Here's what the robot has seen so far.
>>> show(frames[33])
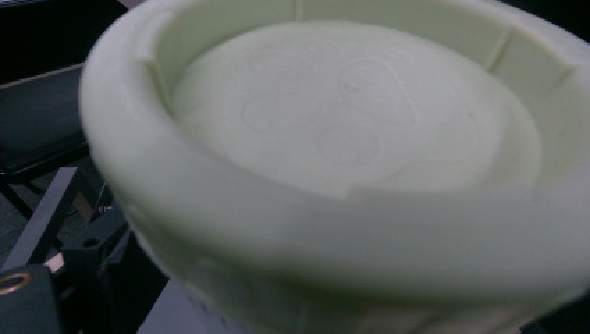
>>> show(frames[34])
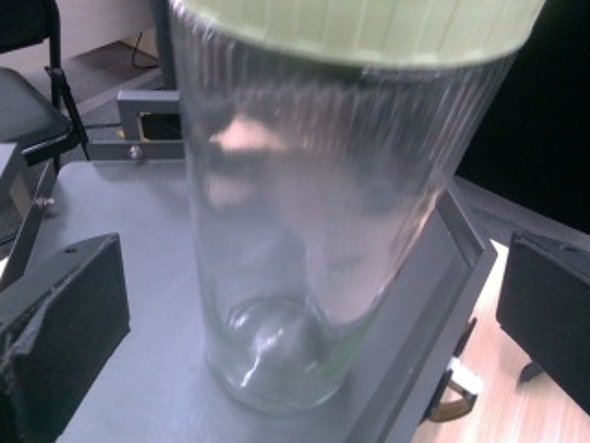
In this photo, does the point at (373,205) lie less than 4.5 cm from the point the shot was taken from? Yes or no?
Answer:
no
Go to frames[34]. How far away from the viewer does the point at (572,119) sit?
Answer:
108.1 cm
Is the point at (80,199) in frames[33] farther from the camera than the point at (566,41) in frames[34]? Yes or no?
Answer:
no
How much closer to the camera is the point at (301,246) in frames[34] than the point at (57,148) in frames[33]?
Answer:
67.4 cm
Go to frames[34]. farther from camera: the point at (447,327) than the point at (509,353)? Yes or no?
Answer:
no
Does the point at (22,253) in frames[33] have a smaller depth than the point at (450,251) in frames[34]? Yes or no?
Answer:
yes
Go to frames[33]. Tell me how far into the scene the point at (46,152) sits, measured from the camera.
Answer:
77.1 cm
